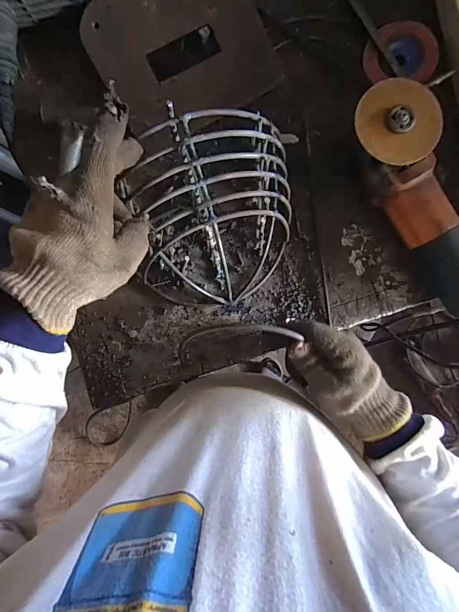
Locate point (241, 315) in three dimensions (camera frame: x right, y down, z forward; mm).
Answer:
(15, 15, 438)

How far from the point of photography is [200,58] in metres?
0.459

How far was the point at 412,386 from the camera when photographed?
129.1 centimetres

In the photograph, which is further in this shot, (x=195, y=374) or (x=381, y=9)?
(x=381, y=9)

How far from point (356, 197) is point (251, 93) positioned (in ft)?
0.651

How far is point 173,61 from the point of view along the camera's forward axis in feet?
1.494

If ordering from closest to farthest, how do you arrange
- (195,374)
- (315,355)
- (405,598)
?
(405,598)
(315,355)
(195,374)

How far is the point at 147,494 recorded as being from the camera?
0.224 metres

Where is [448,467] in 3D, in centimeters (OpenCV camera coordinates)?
(20.9, 15.5, 31.8)

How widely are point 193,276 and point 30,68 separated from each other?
355 millimetres

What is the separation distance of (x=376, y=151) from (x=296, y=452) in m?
0.331

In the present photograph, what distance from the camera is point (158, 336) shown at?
42.6 cm

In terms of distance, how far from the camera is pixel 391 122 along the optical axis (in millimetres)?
383

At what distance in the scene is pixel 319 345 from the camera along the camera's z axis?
335mm

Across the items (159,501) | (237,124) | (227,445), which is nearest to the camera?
(159,501)

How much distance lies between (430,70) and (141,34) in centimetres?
38.0

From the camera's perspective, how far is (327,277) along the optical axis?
45.3cm

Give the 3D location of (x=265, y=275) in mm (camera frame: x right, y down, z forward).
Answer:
(47, -37, 448)

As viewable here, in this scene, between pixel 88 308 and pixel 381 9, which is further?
pixel 381 9

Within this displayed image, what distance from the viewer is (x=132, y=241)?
0.291 m

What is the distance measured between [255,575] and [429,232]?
38.9 centimetres

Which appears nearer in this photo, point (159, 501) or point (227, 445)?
point (159, 501)

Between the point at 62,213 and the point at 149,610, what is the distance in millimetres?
257
